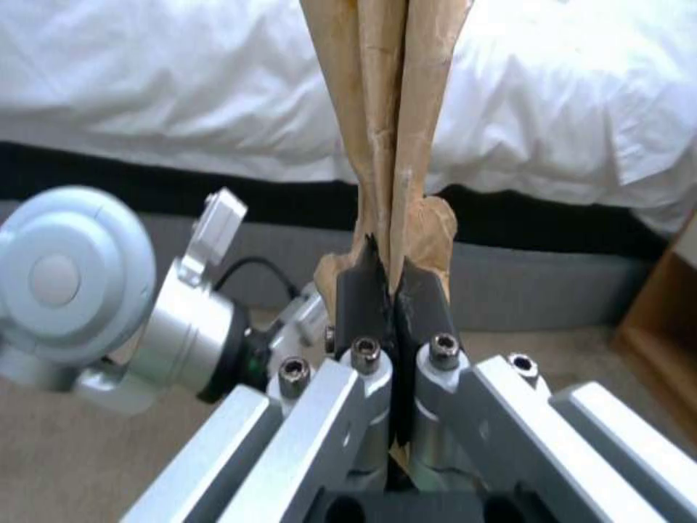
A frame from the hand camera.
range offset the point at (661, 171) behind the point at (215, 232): 0.435 m
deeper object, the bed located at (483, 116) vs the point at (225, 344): The bed located at (483, 116)
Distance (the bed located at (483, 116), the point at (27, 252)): 0.661 m
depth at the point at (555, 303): 0.991 m
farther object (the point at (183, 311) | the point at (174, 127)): The point at (174, 127)
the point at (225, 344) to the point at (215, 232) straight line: 0.070 m
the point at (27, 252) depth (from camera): 0.215 m
